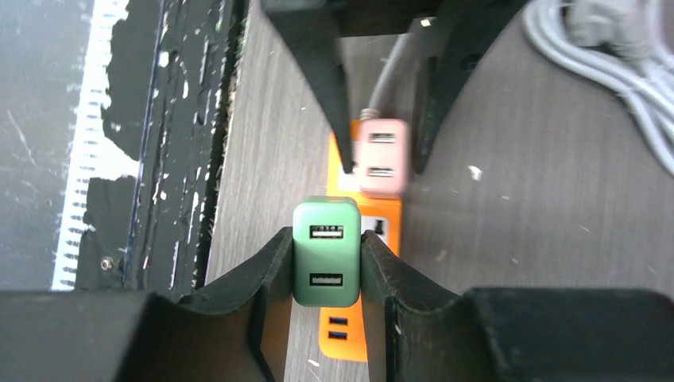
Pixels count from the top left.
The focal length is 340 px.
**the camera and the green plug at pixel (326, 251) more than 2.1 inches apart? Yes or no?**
yes

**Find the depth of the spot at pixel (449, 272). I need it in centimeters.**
That's 24.6 centimeters.

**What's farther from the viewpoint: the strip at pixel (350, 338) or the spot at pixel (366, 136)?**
The strip at pixel (350, 338) is more distant.

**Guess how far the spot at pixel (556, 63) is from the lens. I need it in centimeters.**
Estimated at 24.1 centimeters.

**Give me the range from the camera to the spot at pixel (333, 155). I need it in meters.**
I'd estimate 0.233 meters.

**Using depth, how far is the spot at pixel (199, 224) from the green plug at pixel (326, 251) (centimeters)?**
Straight line: 18.1 centimeters.

